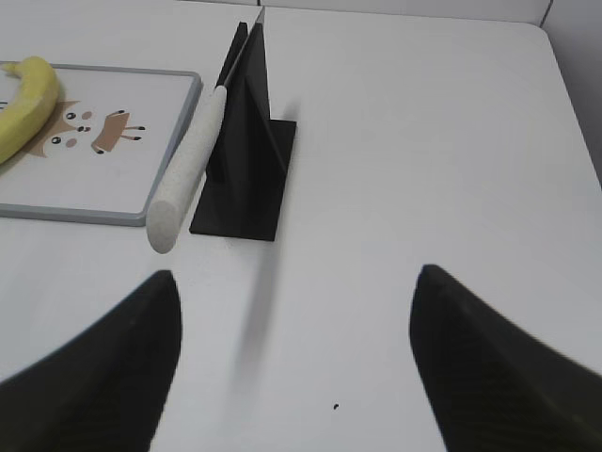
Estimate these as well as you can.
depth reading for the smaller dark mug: can't see any smaller dark mug
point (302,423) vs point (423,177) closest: point (302,423)
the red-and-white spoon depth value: not in the image
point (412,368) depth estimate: 0.343m
